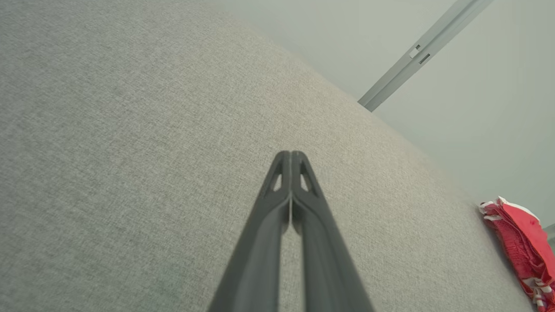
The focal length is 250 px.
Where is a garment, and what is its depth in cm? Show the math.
Position in the image: (530, 257)
Edges: (516, 274), (553, 252)
Apparent size = √((553 - 516)² + (274 - 252)²) = 43 px
Real size ≈ 6.5 cm
Depth = focal length × real size / apparent size = 250 × 6.5 / 43 = 37.8 cm
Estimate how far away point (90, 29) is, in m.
0.215
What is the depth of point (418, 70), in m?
0.754
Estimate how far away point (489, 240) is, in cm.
41.3
